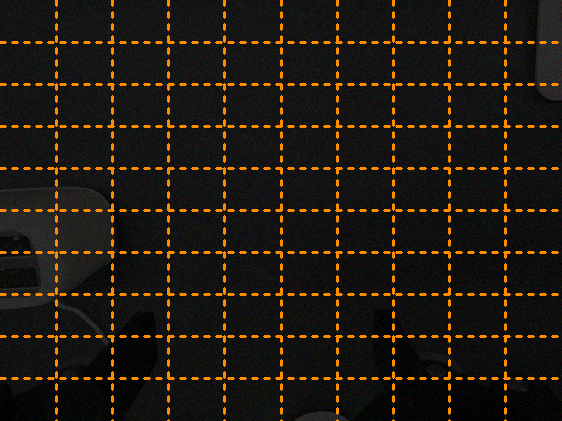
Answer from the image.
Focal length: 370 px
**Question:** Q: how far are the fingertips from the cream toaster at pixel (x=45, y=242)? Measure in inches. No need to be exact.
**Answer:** 16

